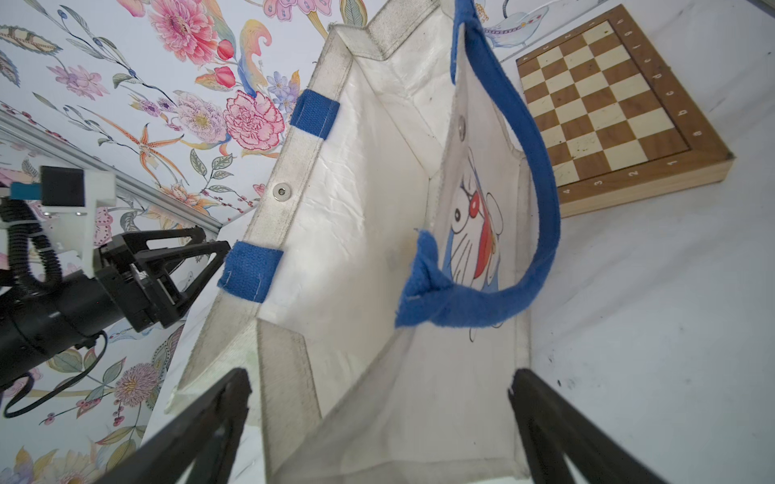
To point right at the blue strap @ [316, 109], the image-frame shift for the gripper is up.
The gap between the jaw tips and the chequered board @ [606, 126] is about 33.2 cm.
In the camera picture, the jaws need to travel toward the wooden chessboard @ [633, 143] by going up.
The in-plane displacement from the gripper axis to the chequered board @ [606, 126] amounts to 23.1 cm right and 5.4 cm up.
